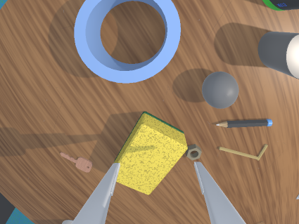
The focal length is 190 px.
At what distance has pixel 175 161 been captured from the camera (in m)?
0.220

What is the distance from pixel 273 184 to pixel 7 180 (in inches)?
21.94

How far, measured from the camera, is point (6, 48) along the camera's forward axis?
20.9 cm

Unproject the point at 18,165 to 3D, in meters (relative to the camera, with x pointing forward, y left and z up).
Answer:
(0.293, 0.257, -0.099)

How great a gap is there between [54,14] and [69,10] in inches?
0.84

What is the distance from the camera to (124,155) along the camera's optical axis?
8.64 inches

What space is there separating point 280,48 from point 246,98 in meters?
0.090

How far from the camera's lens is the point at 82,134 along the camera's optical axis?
0.258 meters

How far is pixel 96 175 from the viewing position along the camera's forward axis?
0.287 metres

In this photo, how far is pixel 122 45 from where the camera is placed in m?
0.209

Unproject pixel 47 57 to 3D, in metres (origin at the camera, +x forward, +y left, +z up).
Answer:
(0.216, 0.134, 0.073)

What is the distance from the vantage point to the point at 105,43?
0.684ft

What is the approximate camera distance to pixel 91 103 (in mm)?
238

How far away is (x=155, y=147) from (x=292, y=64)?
178 mm

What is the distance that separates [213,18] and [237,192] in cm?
29.0

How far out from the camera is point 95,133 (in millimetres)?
256

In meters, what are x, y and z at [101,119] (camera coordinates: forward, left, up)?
(0.247, 0.065, -0.010)
